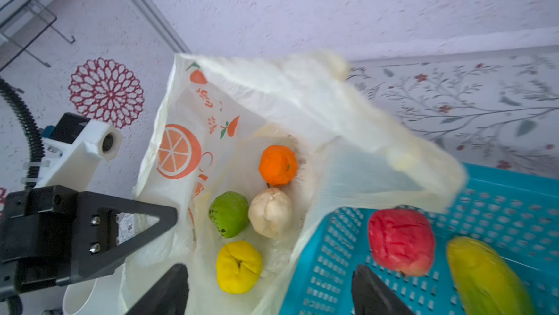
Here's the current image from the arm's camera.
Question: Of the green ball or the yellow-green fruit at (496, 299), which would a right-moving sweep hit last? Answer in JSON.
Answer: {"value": "the yellow-green fruit"}

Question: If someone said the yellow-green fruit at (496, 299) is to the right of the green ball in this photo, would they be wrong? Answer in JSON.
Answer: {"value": "no"}

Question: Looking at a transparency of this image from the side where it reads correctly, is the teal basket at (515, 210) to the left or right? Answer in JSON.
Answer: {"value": "right"}

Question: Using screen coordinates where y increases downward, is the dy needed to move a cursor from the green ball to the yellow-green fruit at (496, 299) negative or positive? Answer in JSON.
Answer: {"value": "positive"}

